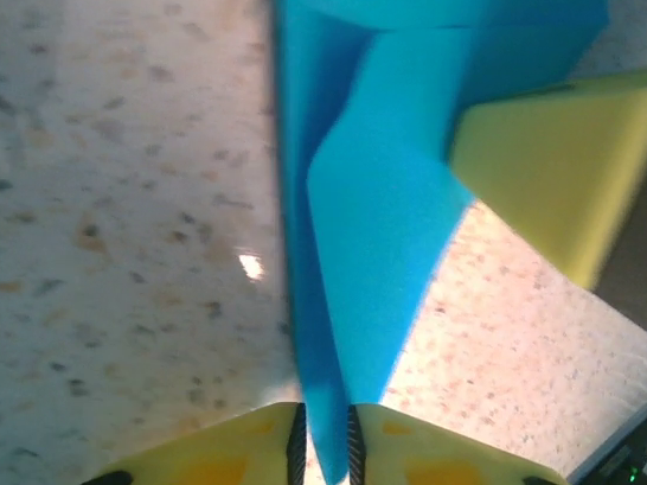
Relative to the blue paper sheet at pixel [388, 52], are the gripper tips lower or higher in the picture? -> lower
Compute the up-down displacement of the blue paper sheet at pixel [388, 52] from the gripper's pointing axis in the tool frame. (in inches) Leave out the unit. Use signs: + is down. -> -2.7
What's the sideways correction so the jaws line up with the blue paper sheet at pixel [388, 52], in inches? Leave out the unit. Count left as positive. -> -0.4
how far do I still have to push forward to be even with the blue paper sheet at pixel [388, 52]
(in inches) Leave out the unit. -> 0.9
